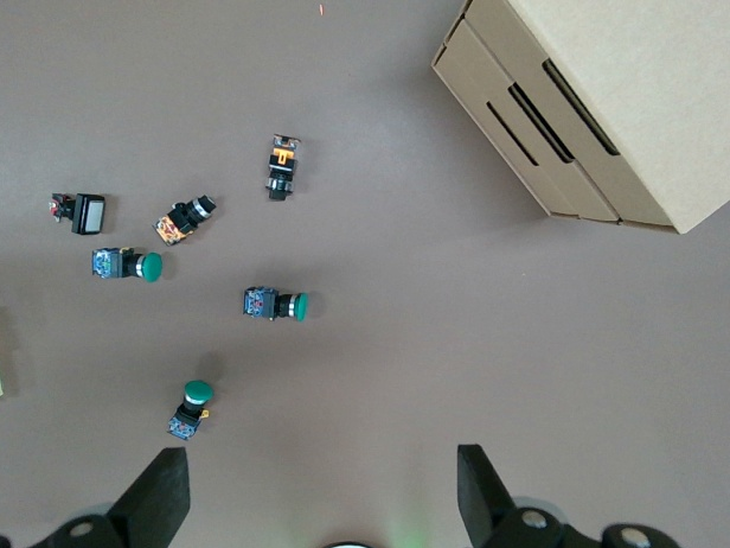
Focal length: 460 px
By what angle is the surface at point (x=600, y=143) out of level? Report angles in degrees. 89 deg.
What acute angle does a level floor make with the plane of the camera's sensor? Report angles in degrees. 10 deg.
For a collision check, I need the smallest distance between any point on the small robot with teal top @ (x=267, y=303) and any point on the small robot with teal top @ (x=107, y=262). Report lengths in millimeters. 112 mm.
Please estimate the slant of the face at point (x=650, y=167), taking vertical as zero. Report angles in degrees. 87 deg.
